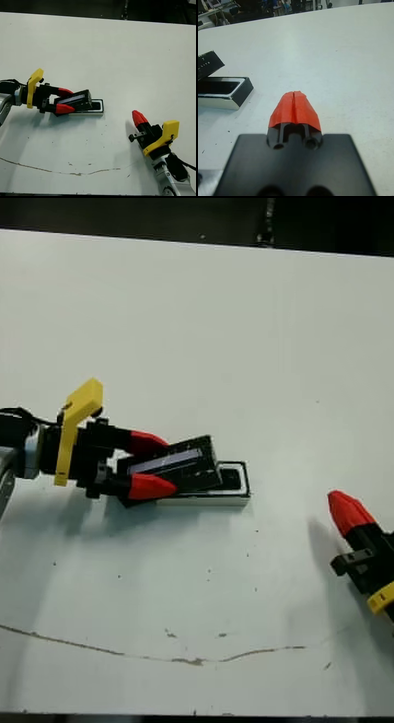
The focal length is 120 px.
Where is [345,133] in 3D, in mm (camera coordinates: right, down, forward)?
(45, 32, 111)

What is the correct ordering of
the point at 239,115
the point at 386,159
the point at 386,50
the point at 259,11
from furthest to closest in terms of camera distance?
the point at 259,11
the point at 386,50
the point at 239,115
the point at 386,159

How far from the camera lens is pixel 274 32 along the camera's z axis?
392 mm

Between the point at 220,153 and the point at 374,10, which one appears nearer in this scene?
the point at 220,153

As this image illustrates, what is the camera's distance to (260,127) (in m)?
0.134

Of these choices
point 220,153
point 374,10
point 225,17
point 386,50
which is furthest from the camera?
point 225,17

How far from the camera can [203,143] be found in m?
0.131

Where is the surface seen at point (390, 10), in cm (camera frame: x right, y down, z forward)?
(27.7, -25.4, 36.6)

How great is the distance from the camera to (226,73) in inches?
9.86

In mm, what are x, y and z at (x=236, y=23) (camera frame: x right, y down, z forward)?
(-289, -360, 606)

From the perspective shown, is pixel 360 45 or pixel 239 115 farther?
pixel 360 45

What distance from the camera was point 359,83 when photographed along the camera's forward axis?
0.159 meters

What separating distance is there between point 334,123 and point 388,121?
0.159ft

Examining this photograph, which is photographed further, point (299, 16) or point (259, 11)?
point (259, 11)

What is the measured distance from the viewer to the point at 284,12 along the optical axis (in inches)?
84.21

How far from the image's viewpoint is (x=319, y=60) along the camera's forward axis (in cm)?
22.1

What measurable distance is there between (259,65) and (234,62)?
77mm

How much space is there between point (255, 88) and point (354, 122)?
0.148 metres

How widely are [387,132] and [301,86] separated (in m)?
0.111

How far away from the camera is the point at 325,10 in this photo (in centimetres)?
48.8

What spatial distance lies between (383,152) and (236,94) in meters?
0.168

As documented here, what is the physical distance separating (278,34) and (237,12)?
1591 mm

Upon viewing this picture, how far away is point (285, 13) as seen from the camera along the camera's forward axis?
216.7cm
